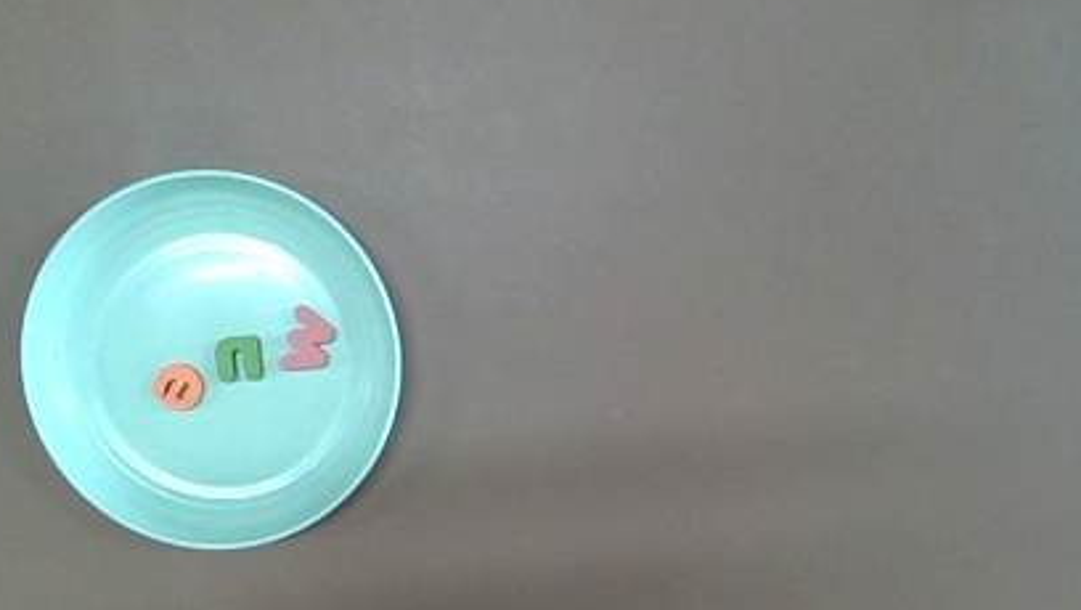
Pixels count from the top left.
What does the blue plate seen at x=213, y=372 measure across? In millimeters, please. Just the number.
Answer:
197
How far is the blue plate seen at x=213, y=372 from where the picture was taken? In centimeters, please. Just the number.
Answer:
55.6
